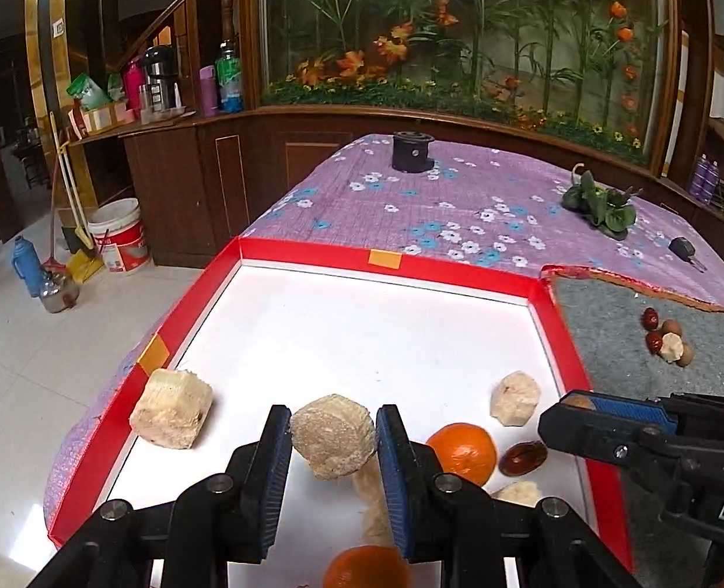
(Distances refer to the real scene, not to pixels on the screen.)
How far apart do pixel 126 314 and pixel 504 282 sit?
159.2 centimetres

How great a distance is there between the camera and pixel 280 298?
0.27 metres

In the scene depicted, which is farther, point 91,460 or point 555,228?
point 555,228

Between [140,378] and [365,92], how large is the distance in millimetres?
1411

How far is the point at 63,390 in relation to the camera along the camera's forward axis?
1.00 metres

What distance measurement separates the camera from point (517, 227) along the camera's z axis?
0.43m

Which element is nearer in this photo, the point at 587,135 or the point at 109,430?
the point at 109,430

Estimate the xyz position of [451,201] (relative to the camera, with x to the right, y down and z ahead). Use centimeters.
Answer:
(12.5, -12.9, 47.9)

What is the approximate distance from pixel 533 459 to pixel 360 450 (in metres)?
0.10

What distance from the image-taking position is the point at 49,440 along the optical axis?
0.82 m

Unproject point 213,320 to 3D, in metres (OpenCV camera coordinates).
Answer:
(-0.105, 0.018, 0.241)

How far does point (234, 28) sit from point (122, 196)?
3.916ft

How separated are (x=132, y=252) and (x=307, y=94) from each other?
115.4 centimetres

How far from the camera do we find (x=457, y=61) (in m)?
1.18

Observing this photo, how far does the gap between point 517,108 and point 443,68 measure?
33.8 cm

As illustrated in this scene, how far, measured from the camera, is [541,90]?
1.18 meters

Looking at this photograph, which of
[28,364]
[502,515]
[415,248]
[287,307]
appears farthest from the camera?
[28,364]

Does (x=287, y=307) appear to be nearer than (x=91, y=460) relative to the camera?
No

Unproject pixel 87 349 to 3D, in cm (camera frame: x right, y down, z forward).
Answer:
(-114.6, 21.3, 117.8)

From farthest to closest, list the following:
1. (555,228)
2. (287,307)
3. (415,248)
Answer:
(555,228) → (415,248) → (287,307)

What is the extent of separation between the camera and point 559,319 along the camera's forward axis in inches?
9.35

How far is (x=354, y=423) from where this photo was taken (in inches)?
4.38

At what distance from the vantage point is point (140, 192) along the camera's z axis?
4.676 feet
